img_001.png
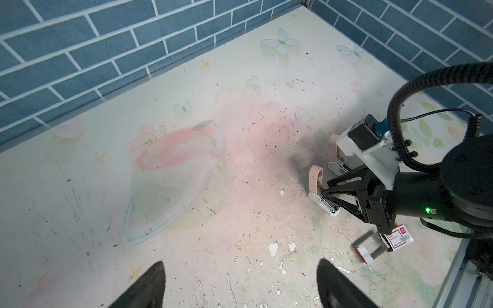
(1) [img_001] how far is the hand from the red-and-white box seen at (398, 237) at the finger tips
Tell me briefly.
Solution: The red-and-white box seen at (398, 237) is 15.4 inches away.
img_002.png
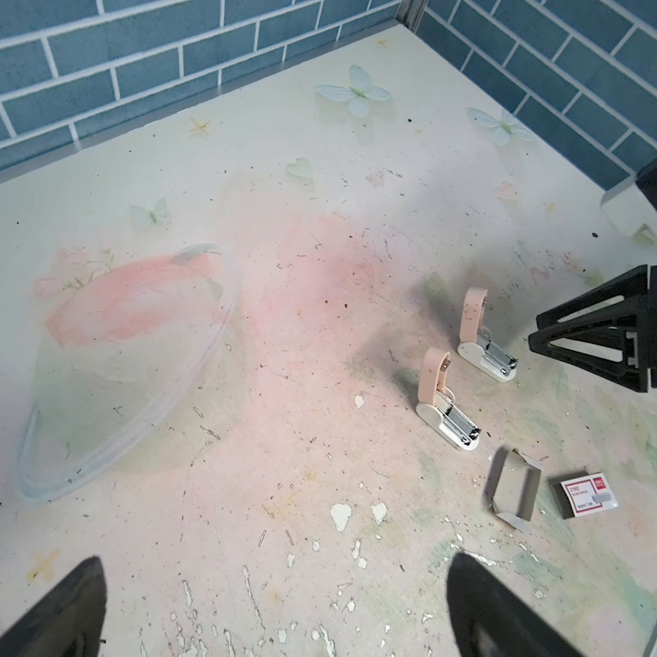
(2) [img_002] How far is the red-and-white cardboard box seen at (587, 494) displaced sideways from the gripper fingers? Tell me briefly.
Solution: Approximately 11.8 inches to the right.
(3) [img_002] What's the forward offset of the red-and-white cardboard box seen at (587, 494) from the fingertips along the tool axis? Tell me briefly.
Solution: Close to 7.6 inches.
